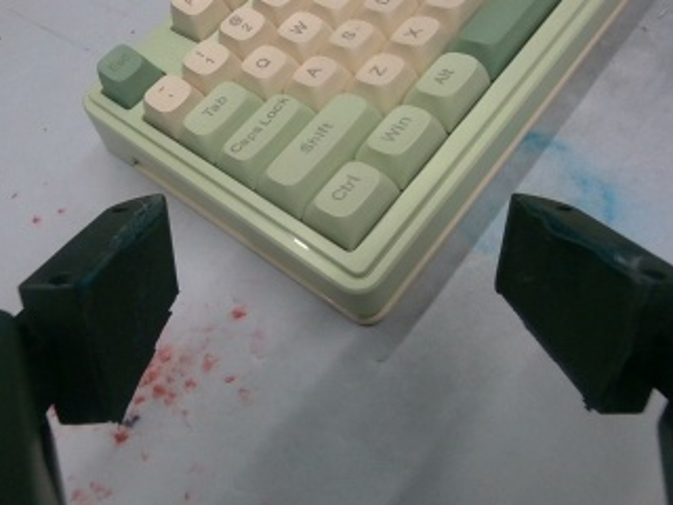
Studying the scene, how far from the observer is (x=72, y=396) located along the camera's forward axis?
0.240 ft

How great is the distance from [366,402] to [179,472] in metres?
0.056

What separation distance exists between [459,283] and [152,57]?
141 mm

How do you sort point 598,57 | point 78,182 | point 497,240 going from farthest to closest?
point 78,182
point 598,57
point 497,240

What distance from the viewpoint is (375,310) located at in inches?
5.03

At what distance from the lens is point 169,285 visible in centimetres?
9.9

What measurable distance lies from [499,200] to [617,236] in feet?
0.206

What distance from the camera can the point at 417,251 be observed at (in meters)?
0.128

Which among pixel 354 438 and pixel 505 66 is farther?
pixel 505 66

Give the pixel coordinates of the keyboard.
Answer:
[320,127]

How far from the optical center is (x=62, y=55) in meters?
0.246

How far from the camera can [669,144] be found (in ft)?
0.464

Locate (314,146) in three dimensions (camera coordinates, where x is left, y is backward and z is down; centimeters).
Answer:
(0.7, -13.2, -3.1)

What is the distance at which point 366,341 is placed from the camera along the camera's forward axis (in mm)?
132

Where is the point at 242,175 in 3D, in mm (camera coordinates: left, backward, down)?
(28, -137, -23)

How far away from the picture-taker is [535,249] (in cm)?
9.3

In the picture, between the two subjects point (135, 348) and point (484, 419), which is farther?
point (484, 419)

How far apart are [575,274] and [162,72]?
15.4 centimetres
